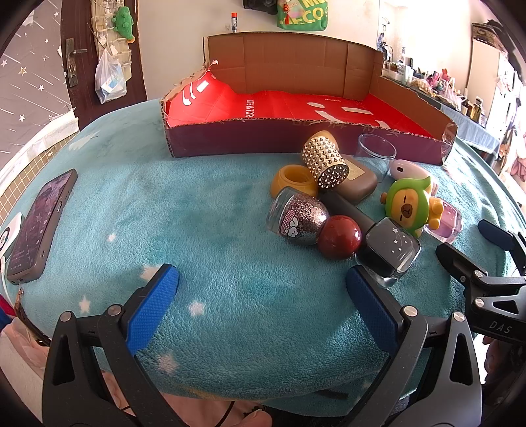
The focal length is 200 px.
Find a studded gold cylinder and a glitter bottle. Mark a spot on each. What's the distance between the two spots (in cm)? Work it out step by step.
Studded gold cylinder: pixel (325, 163), depth ≈ 12.8 cm
Glitter bottle: pixel (296, 215), depth ≈ 11.1 cm
Gap in the image plane ≈ 4.2 cm
Depth gap = 12.8 - 11.1 = 1.7 cm
Distance = sqrt(gap in the image plane^2 + depth gap^2) = sqrt(4.2^2 + 1.7^2) = 4.5 cm
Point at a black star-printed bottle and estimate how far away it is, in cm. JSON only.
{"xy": [390, 251], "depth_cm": 9.6}
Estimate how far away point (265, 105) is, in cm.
30.2
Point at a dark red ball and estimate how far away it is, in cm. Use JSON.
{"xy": [339, 236], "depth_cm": 10.3}
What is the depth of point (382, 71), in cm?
29.6
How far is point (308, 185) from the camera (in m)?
0.14
